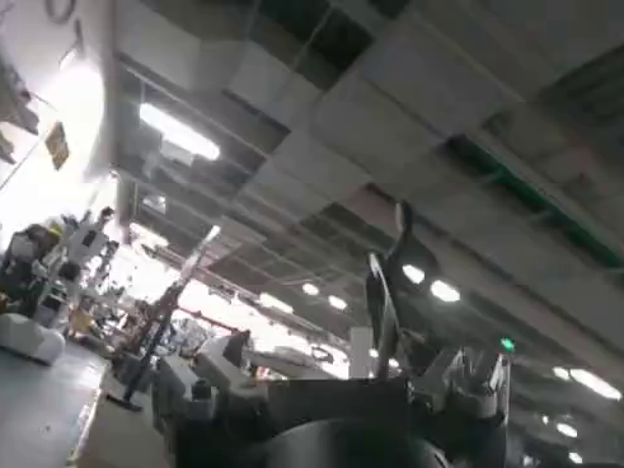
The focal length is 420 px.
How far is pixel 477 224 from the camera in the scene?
17.394 feet

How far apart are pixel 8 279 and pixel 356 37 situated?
490.7cm

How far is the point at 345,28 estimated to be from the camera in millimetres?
4173

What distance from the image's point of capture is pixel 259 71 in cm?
491.1

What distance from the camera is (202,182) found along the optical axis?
297.15 inches

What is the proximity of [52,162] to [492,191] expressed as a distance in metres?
5.366

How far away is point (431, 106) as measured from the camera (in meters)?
3.355

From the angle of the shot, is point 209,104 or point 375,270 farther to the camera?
point 209,104

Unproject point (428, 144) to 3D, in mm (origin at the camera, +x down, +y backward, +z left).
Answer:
(-785, -3724, -1026)

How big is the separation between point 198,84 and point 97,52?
118.4cm

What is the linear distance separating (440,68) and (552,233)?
9.709 feet

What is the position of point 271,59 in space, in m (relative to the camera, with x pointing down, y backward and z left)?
(-1.920, -4.656, 0.450)

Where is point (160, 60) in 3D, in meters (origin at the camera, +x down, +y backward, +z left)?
(-2.111, -5.126, 1.846)

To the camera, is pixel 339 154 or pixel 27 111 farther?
pixel 339 154

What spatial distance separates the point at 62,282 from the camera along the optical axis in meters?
4.290

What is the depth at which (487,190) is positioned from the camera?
4.765 meters

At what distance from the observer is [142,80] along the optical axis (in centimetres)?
573.3

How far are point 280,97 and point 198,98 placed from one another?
4.335 ft

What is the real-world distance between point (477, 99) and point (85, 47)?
401.6 centimetres

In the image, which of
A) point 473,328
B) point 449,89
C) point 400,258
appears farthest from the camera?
point 473,328

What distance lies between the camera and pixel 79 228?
4.265m

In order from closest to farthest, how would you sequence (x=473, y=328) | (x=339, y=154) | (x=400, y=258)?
(x=400, y=258)
(x=339, y=154)
(x=473, y=328)
